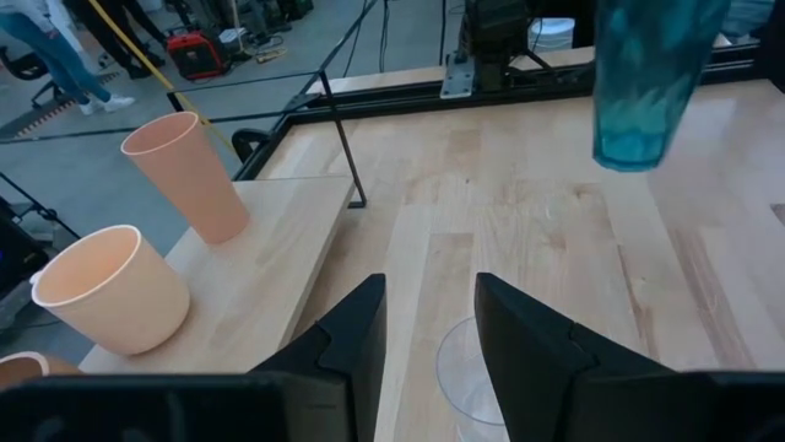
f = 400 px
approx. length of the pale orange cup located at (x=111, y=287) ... 111 mm.
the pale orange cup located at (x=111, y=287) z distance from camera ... 296 mm.
